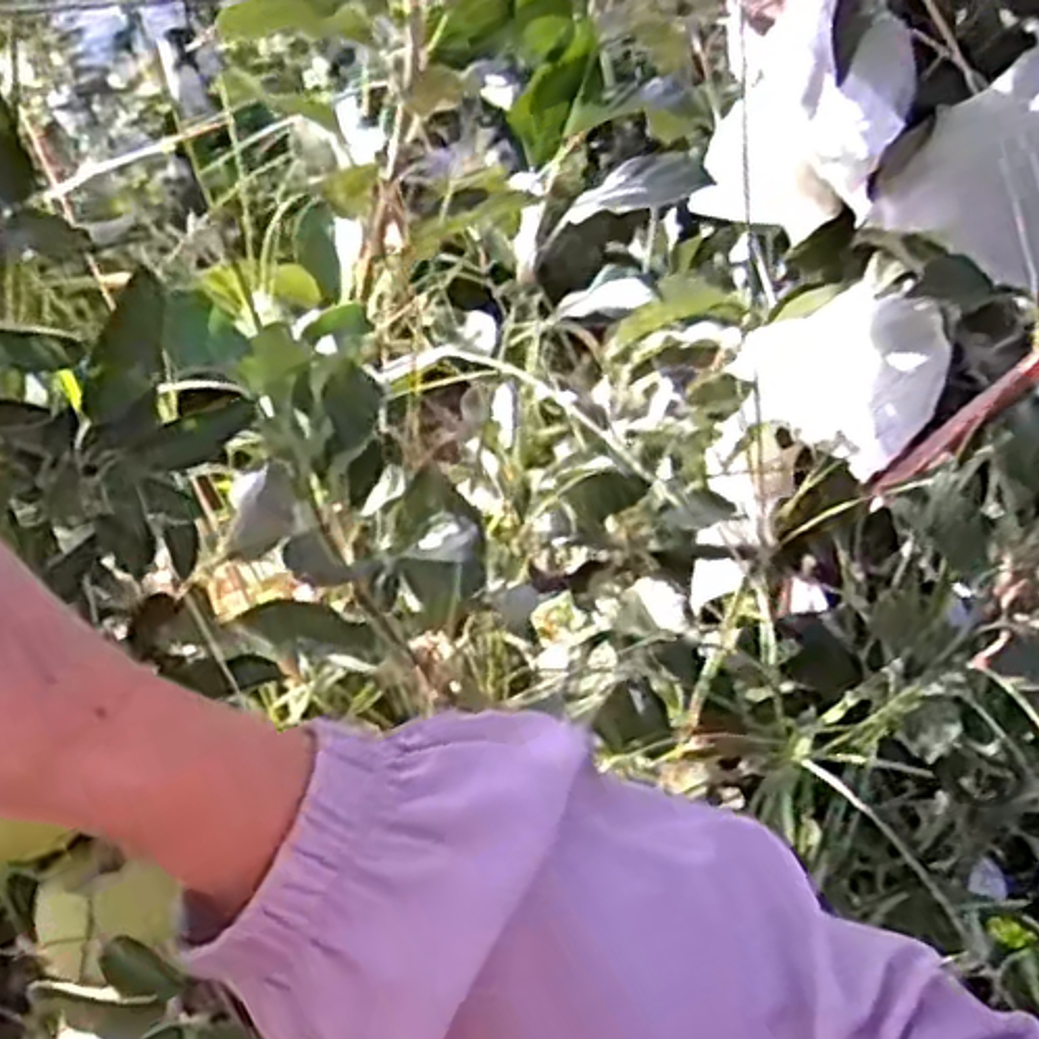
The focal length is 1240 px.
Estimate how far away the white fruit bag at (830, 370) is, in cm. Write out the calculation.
Opposite edges: (756, 329), (921, 432)
Real size ≈ 12.0 cm
Size in pixels = √((921 − 756)² + (432 − 329)²) = 195 px
Depth = focal length × real size ÷ size in pixels = 1240 × 12.0 ÷ 195 = 76.3 cm
